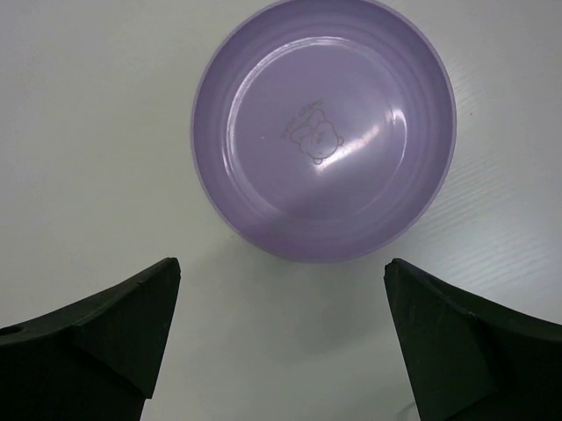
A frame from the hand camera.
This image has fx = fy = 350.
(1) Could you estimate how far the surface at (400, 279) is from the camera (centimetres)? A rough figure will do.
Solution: It's roughly 13 centimetres from the lens.
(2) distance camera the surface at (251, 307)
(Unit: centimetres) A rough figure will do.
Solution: Around 31 centimetres.
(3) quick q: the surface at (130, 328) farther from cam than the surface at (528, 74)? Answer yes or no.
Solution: No
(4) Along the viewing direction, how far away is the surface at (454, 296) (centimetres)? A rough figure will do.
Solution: It's 10 centimetres away.
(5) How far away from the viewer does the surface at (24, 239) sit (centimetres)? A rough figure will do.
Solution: Around 35 centimetres.
